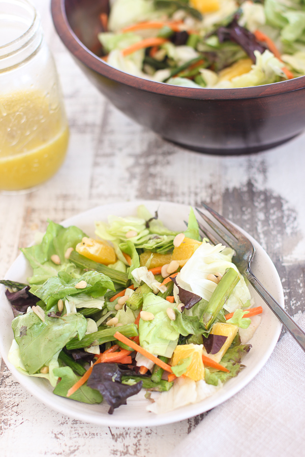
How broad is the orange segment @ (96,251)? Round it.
2 centimeters
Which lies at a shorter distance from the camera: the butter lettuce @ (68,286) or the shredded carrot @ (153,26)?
The butter lettuce
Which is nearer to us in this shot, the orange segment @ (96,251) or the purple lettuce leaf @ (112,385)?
The purple lettuce leaf
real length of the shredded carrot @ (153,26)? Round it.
7 centimeters
